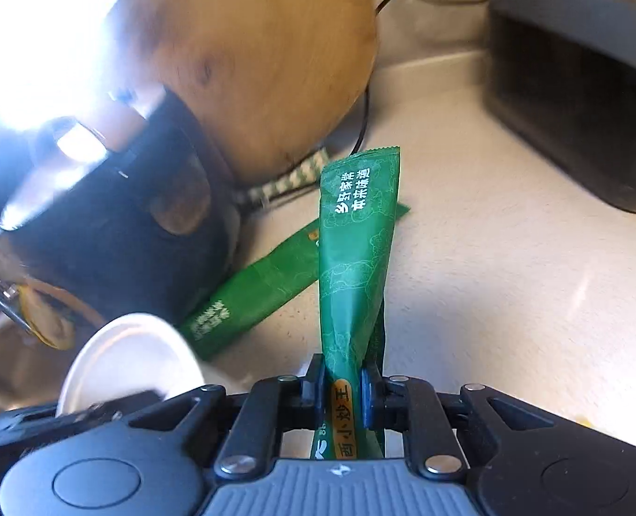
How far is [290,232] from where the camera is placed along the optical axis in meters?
0.361

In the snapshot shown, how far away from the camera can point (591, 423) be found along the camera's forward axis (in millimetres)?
164

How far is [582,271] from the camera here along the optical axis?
0.788 ft

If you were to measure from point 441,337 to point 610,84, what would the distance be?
28.7 centimetres

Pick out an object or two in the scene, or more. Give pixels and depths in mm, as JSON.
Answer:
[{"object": "black box-shaped appliance", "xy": [594, 87], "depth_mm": 224}, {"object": "green snack packet", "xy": [358, 250], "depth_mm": 124}, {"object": "round wooden board", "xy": [262, 64], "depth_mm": 336}]

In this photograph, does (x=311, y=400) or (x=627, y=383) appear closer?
(x=311, y=400)

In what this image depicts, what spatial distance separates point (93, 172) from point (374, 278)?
0.189 m

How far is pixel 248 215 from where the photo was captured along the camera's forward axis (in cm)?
39.8

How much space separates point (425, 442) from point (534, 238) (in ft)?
0.937

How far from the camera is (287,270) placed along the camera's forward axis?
12.25 inches

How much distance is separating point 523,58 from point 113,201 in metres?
0.421

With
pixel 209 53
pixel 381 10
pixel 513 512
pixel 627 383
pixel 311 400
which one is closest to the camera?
pixel 513 512

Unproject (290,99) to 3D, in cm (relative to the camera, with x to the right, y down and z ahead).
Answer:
(-3.3, -17.3, 35.4)

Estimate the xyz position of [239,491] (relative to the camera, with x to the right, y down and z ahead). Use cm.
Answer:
(-1.4, 3.8, 4.7)

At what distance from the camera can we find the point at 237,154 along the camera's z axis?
15.03 inches

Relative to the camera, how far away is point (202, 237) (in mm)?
265

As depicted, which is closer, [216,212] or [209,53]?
[216,212]

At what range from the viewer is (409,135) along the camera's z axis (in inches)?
16.88
